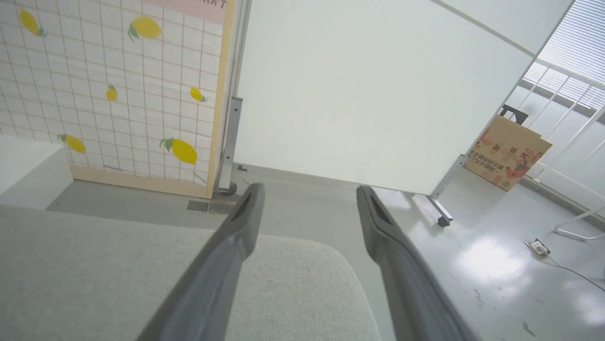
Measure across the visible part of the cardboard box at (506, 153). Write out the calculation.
Actual size ≈ 50.3 cm
Edge pixels: (487, 180), (526, 128)
Size in pixels = √((526 − 487)² + (180 − 128)²) = 65 px
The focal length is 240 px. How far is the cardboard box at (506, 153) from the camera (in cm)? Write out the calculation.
Depth = focal length × actual size / size in pixels = 240 × 50.3 / 65 = 185.7 cm
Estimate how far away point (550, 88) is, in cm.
210.4
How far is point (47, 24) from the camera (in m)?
0.54
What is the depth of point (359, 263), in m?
0.88
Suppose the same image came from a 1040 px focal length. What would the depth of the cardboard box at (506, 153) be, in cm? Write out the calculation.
Depth = focal length × actual size / size in pixels = 1040 × 50.3 / 65 = 804.8 cm
